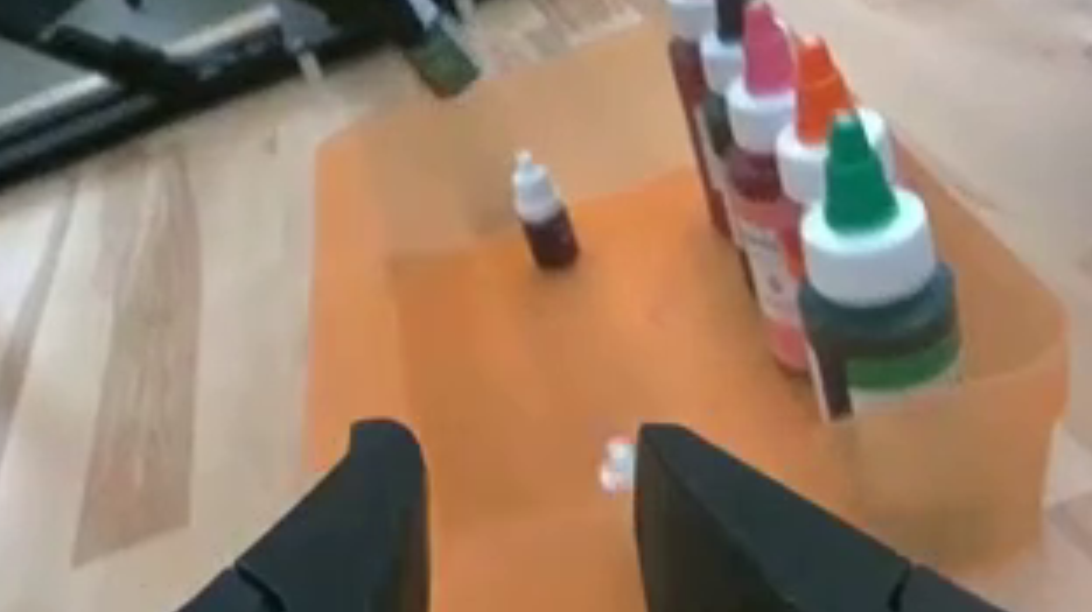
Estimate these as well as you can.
<question>how wide would u say the small bottle seen at column 883, row 285 is</question>
<answer>27 mm.</answer>
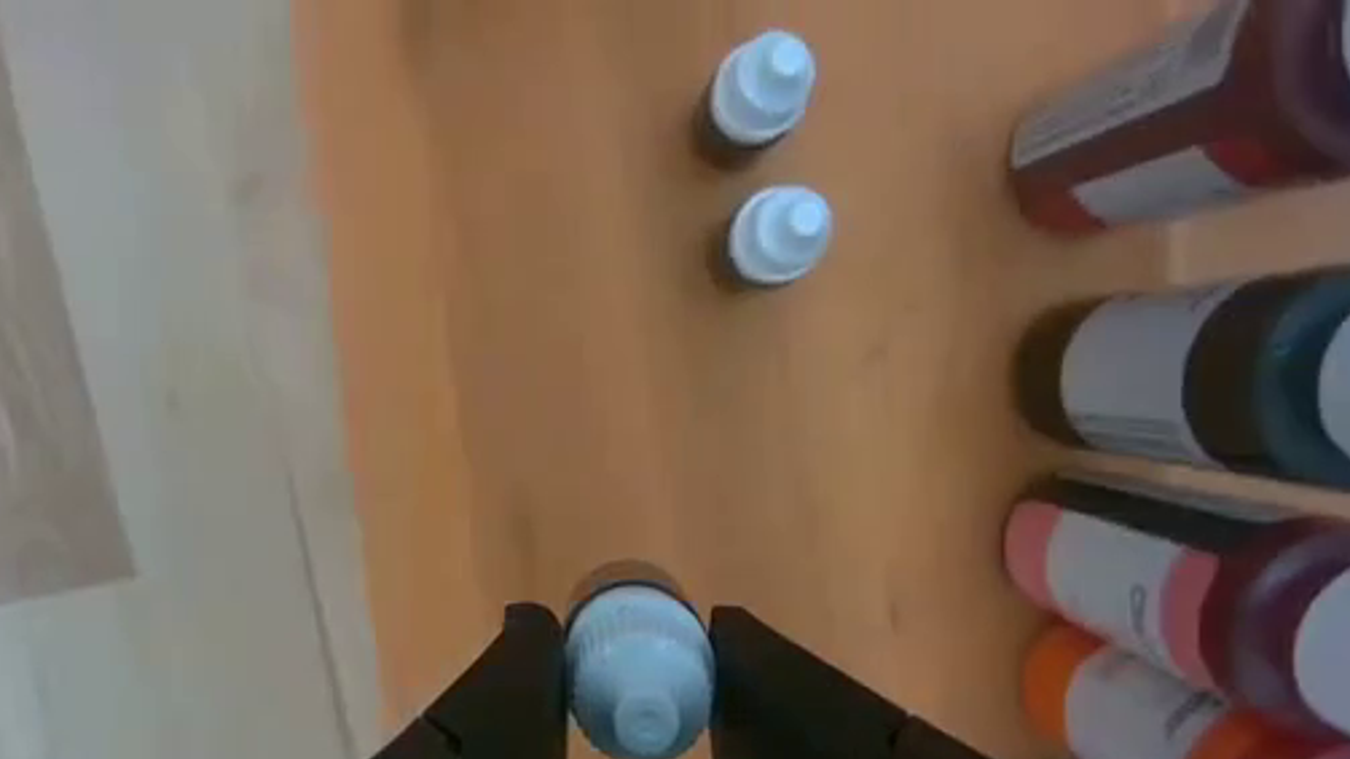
<question>how wide would u say the small white-capped bottle seen at column 776, row 237 is</question>
<answer>22 mm.</answer>
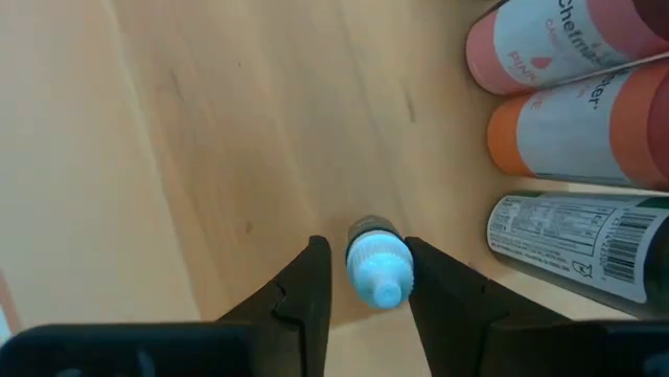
<question>how wide would u say the pale blue cap seen at column 379, row 261 is</question>
<answer>16 mm.</answer>
